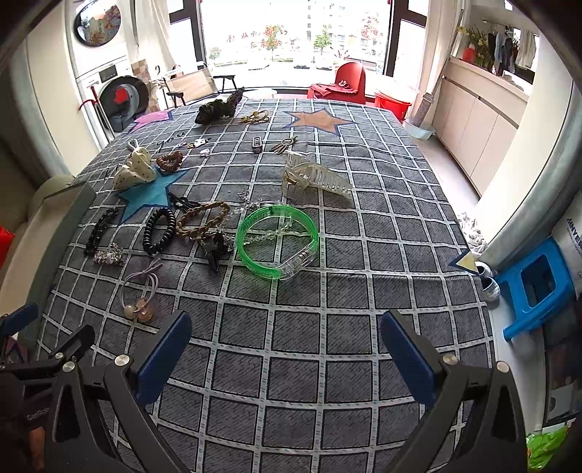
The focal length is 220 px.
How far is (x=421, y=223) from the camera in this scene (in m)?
0.233

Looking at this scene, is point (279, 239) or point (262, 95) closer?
point (279, 239)

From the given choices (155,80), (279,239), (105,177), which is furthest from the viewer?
(155,80)

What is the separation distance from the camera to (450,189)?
3.746 feet

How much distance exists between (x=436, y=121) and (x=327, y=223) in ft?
6.778

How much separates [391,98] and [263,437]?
1957mm

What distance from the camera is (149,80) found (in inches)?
48.10

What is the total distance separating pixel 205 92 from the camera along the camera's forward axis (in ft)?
4.513

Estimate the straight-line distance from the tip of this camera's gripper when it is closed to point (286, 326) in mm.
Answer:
49

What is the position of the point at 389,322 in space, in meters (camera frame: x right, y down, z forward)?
(0.051, 0.036, 0.097)

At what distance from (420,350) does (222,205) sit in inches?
8.58

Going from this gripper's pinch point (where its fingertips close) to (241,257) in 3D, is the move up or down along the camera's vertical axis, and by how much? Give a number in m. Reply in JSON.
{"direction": "up", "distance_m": 0.029}

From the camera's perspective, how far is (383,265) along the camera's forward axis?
20.2cm

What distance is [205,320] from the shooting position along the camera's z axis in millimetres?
173

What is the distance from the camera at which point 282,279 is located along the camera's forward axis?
0.195 m

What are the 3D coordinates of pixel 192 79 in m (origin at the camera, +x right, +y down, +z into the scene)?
(-0.714, -1.320, 1.268)

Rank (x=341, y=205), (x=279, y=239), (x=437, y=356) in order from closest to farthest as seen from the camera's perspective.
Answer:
1. (x=437, y=356)
2. (x=279, y=239)
3. (x=341, y=205)

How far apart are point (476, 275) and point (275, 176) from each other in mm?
278

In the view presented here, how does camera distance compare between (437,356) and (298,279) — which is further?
(298,279)

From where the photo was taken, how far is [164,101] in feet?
4.948

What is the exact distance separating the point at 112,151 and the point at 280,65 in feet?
6.183

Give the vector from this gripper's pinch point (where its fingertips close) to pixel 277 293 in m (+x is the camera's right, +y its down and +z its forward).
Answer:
(-0.007, 0.001, 0.059)

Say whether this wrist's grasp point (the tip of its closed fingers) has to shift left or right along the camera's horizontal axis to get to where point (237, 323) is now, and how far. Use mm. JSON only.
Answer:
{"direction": "left", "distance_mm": 39}

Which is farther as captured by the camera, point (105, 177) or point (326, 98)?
point (326, 98)

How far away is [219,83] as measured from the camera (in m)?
1.415

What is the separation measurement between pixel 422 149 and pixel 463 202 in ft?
1.988

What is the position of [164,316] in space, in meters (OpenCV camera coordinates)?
(-0.107, 0.061, 0.174)
